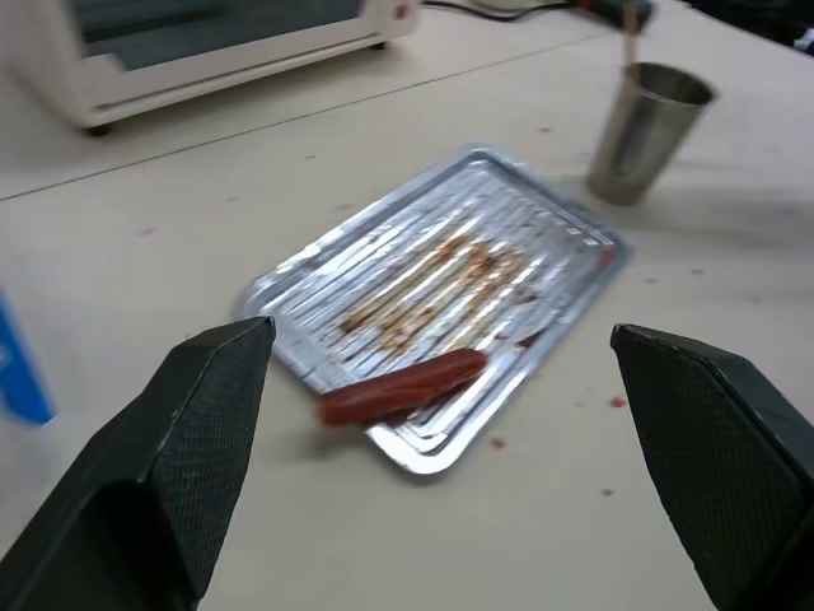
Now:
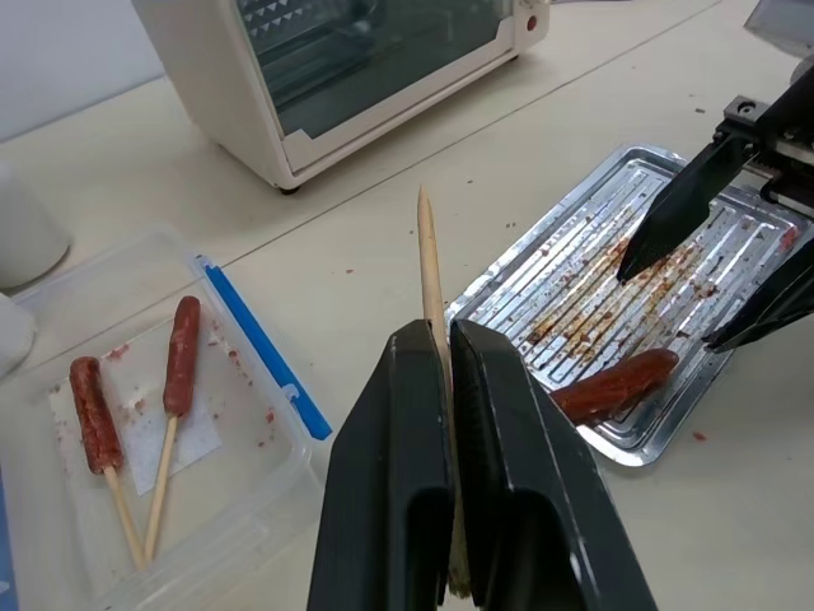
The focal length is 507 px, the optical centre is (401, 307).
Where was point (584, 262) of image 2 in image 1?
[413, 254]
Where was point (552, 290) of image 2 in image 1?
[376, 279]
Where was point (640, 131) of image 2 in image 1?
[493, 136]
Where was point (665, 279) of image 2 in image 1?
[491, 280]
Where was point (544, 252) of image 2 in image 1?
[373, 239]
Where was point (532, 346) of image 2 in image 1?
[342, 336]
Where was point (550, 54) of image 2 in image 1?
[419, 51]
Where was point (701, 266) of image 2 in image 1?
[525, 272]
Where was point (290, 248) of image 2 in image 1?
[78, 198]
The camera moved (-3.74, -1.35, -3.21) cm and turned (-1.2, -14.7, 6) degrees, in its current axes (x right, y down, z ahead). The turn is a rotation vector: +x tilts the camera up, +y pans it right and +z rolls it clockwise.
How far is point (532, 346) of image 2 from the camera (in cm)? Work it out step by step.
Same point in image 1: (342, 336)
Lens distortion: small
With the camera's turn undone = (342, 336) rotated by (1.2, 14.7, -6) degrees = (475, 325)
Disparity in x = 475 - 532 = -57 px
Pixels from centre = 475 - 401 = 74 px
Depth = (focal length * move right - pixels from centre * move ahead) / disparity = (507 * (-3.74) - 74 * (-3.21)) / (-57) = (-1896.18 - (-237.54)) / (-57) = -1658.64 / (-57) = 29.1 cm
